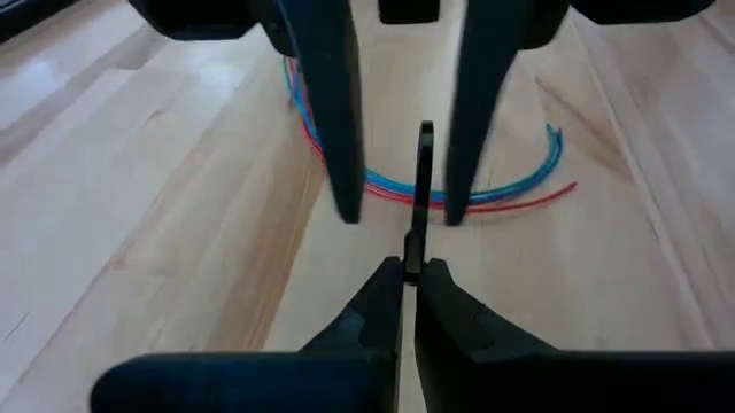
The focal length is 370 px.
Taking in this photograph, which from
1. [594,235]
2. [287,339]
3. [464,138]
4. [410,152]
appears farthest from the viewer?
[410,152]

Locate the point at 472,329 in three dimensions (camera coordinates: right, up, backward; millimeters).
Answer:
(18, -21, -64)

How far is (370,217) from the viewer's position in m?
0.204

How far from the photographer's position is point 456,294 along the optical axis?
0.080 m

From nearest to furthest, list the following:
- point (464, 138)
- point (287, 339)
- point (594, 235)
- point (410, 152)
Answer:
point (464, 138) → point (287, 339) → point (594, 235) → point (410, 152)

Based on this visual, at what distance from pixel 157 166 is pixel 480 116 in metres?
0.211

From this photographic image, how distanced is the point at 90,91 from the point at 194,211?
0.173 m

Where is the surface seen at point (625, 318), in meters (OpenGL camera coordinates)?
(0.114, -0.049, -0.165)

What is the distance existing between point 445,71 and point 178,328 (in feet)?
0.865

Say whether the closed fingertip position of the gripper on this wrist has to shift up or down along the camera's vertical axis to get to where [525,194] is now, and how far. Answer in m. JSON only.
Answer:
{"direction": "up", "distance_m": 0.028}

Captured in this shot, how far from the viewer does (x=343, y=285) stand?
0.176 meters

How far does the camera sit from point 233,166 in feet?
0.754

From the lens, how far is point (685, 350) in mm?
161

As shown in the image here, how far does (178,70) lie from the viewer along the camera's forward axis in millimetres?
307

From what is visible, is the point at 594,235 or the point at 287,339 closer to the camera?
the point at 287,339

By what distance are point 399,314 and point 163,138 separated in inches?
9.39

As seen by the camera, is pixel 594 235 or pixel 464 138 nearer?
pixel 464 138

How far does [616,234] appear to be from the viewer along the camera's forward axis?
0.642 feet

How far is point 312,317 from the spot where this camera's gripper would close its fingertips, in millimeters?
72

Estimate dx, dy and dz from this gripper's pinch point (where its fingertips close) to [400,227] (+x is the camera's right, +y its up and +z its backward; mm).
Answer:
(6, 10, -89)

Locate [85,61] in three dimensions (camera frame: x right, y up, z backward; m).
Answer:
(-0.246, 0.128, -0.317)

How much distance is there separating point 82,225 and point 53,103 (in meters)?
0.141

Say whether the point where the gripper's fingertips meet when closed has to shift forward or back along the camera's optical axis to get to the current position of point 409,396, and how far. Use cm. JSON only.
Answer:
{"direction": "forward", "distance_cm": 3.5}

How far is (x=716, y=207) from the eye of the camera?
0.684 feet

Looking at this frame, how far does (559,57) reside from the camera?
322 mm

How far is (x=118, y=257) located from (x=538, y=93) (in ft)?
0.972

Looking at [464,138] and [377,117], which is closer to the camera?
[464,138]
